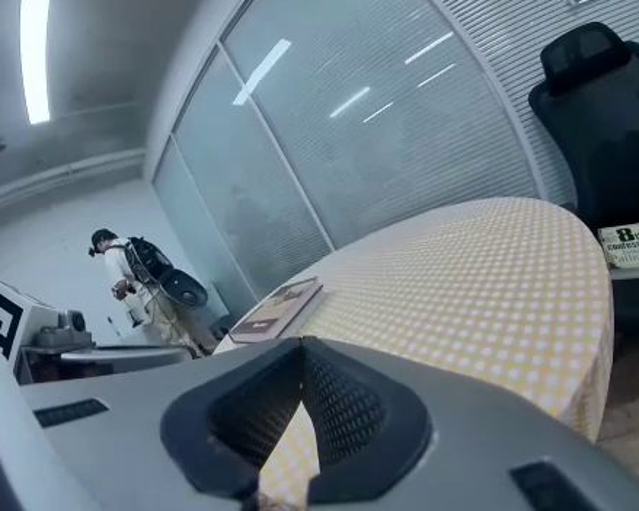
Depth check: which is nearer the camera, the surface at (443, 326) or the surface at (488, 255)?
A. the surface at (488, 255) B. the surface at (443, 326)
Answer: B
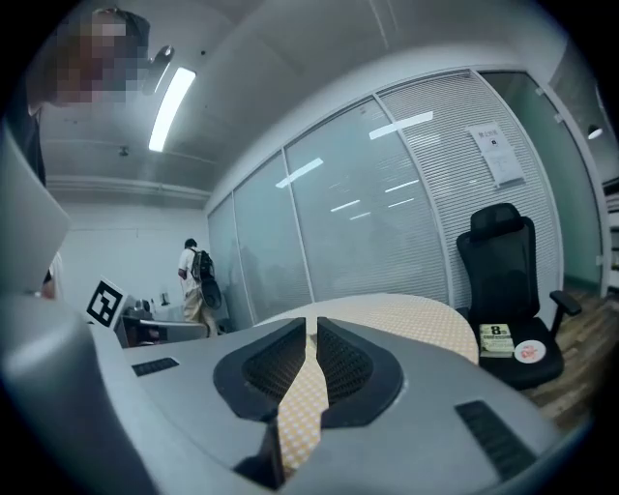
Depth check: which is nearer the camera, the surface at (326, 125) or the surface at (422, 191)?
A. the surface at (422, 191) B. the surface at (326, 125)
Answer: A
